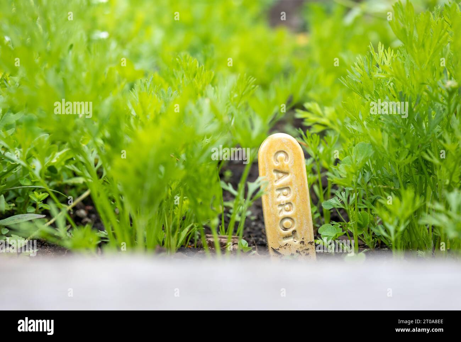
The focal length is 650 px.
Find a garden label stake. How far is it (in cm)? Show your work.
Location: (286, 197)
Endpoints: (278, 133), (293, 254)
Span in the image = sqrt((293 - 278)^2 + (254 - 133)^2) = 122 px
Physical span ≈ 8.5 cm
Distance = focal length * physical span / span in the image = 650 * 8.5 / 122 = 45.3 cm
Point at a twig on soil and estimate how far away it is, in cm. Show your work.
Location: (69, 207)
Endpoints: (45, 225), (90, 191)
Span in the image = sqrt((90 - 45)^2 + (225 - 191)^2) = 56 px
Physical span ≈ 4.5 cm
Distance = focal length * physical span / span in the image = 650 * 4.5 / 56 = 52.2 cm
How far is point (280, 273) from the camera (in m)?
0.391
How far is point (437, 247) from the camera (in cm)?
44.3
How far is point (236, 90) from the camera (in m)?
0.458
